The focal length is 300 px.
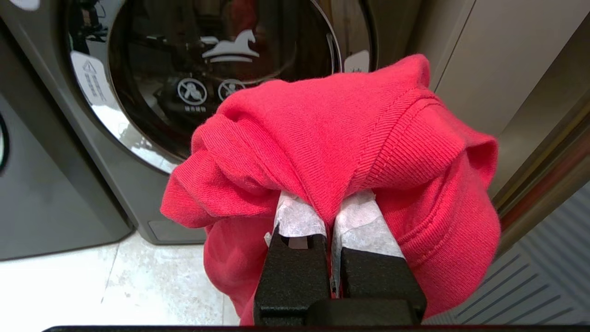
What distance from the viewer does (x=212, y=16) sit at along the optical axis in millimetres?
484

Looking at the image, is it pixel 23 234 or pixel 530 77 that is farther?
pixel 23 234

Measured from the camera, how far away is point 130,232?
967mm

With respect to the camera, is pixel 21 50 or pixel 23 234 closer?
pixel 21 50

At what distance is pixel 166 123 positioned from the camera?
0.61m

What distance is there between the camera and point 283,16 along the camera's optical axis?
0.50 metres

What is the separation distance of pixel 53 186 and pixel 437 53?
0.92 meters

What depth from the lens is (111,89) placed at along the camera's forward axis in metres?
0.54

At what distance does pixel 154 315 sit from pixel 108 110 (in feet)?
1.90

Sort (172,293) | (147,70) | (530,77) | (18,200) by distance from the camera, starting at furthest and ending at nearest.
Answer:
(172,293)
(18,200)
(530,77)
(147,70)

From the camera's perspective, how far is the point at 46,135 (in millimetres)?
640

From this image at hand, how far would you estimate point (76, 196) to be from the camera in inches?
30.32

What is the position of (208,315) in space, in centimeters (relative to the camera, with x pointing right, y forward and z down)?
(-24.1, 83.1, 41.7)

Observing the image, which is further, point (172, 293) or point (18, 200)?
point (172, 293)

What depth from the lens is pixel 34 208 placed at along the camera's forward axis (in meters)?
0.76

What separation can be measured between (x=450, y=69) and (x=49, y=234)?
110.9cm

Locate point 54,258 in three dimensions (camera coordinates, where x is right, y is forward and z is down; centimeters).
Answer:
(-74.4, 91.8, 28.7)

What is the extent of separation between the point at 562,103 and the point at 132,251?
4.052 ft

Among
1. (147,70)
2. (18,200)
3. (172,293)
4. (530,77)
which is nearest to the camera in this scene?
(147,70)

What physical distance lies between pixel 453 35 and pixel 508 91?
0.22 metres

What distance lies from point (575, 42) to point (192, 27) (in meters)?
0.71

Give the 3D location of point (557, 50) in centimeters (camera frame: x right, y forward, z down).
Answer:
(51.2, 57.6, -22.3)

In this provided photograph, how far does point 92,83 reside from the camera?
52.6cm
